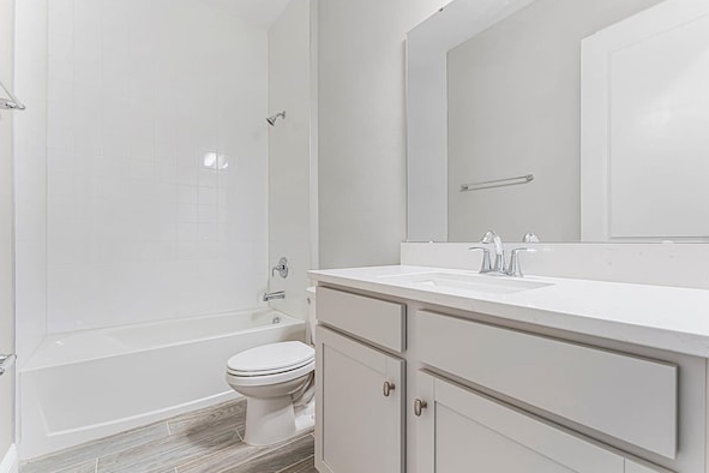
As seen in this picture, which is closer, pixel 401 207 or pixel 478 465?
pixel 478 465

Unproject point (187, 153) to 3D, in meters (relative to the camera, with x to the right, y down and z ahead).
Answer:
(-1.23, -0.62, 2.54)

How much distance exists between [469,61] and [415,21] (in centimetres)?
41

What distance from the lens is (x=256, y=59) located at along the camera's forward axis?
2.84 m

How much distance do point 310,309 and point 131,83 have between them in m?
1.95

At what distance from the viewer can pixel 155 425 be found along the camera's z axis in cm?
179

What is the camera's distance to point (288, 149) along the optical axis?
2.57 metres

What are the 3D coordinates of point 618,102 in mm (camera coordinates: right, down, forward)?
(762, -386, 964)

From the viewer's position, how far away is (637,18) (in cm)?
93

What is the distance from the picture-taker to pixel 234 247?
2736mm

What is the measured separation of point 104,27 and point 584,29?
2.73 meters

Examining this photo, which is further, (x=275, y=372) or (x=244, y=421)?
(x=244, y=421)

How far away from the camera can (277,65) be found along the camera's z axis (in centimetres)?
275

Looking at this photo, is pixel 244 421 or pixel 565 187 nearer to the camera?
pixel 565 187

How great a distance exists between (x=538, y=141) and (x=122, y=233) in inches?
97.5

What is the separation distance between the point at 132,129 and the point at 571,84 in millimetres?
2551

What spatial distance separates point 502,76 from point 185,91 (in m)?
2.25

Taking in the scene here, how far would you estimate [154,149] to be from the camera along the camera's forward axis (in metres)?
2.42

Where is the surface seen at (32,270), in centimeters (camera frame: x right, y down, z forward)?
(-183, 20, 197)

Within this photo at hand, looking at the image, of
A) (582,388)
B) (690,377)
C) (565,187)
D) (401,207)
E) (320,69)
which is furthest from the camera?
(320,69)

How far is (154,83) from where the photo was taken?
242 centimetres

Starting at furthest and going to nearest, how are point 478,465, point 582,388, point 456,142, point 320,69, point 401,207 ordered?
point 320,69 → point 401,207 → point 456,142 → point 478,465 → point 582,388

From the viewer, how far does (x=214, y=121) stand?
2.65 m
